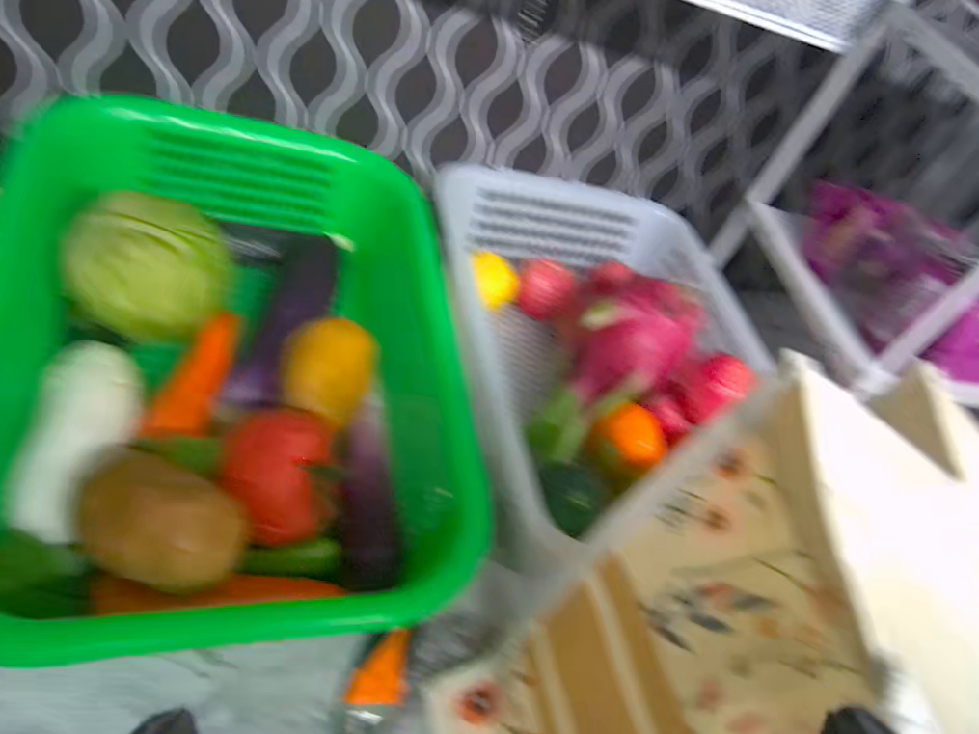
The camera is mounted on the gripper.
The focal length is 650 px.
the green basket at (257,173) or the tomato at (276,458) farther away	The green basket.
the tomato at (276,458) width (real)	6 centimeters.
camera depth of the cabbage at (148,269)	40 centimeters.
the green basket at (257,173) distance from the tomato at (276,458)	25 centimeters.
